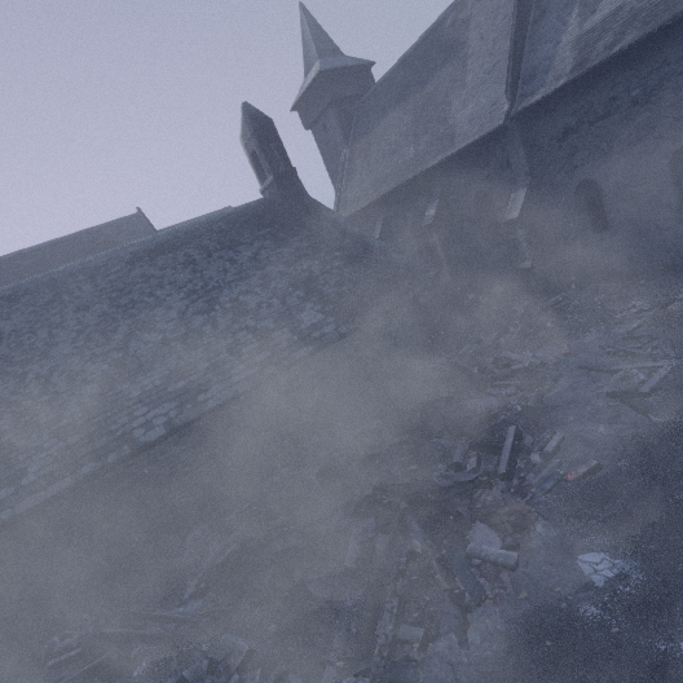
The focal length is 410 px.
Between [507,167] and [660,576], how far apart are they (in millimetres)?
14954

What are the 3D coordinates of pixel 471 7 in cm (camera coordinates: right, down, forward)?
(552, -1412, 1830)

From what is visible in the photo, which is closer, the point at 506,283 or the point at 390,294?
the point at 390,294

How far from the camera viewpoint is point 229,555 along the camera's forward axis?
8.42 m

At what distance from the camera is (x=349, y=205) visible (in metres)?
25.3

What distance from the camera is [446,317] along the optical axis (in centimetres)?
1628

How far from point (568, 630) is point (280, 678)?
12.7 feet

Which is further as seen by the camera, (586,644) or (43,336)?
(43,336)

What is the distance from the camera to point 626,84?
12621mm

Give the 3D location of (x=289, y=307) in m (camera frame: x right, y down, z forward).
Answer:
(-1.88, -1.20, 15.01)

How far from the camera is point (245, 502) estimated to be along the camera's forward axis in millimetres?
11188

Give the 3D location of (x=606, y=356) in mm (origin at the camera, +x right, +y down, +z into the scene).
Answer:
(7130, 423, 11072)

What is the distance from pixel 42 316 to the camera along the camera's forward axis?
1437 centimetres

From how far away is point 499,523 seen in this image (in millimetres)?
6954

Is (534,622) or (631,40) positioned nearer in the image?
(534,622)

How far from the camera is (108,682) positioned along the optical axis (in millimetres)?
7121

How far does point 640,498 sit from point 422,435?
5096 mm

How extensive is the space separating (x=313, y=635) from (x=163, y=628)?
397cm

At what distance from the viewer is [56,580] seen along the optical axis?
10.2m

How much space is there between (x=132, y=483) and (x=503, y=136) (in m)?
17.1

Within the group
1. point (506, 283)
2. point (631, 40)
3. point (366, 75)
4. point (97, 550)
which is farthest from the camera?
point (366, 75)

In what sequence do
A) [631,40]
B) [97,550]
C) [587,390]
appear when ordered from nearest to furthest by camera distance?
[587,390] < [97,550] < [631,40]

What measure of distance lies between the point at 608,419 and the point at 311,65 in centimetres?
2815
